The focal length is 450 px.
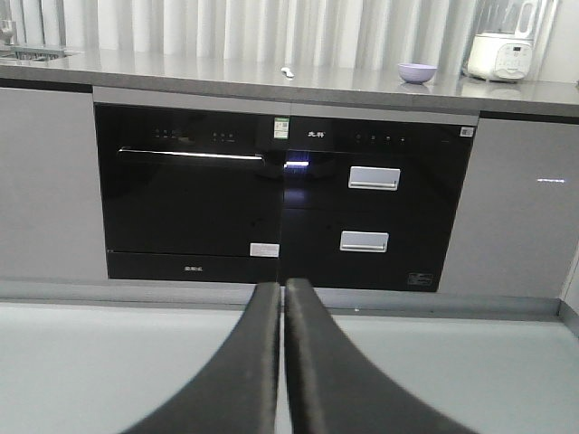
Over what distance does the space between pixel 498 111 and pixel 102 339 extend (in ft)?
4.674

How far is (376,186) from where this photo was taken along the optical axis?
1473 mm

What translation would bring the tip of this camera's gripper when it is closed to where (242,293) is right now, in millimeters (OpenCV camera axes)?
(-130, 314, 1496)

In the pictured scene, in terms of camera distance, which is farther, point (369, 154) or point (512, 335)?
point (512, 335)

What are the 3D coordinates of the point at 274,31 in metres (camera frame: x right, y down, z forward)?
(-0.018, -0.706, 1.903)

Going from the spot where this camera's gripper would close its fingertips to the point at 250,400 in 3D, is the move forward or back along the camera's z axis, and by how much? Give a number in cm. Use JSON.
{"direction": "back", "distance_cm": 5.4}

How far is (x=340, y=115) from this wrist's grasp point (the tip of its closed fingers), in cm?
129.8

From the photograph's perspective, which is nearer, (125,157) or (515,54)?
(125,157)

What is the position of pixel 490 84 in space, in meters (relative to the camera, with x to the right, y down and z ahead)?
(0.784, -0.421, 1.673)

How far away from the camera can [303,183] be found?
4.780 ft

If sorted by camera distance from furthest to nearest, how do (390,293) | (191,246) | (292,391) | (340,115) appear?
(390,293)
(191,246)
(340,115)
(292,391)

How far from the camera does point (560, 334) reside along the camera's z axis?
1630 millimetres

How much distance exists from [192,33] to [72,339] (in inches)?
50.06

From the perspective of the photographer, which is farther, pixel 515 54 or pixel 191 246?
pixel 515 54

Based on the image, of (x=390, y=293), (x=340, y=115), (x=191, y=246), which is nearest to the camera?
(x=340, y=115)

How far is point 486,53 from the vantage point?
176.9 cm

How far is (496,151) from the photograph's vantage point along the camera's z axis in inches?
56.45

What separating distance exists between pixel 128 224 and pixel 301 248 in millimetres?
583

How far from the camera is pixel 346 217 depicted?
151.4 cm

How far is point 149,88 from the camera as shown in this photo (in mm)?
1317

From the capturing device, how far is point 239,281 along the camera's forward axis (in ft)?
5.236

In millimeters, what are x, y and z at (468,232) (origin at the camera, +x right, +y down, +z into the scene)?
(650, 119, 1550)

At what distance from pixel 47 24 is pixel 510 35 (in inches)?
71.72

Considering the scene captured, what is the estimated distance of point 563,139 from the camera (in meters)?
1.423

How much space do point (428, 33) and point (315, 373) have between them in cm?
207.2

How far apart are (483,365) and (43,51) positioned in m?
1.913

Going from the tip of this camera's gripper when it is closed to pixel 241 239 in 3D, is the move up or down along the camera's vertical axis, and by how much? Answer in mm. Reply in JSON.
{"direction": "down", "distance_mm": 110}
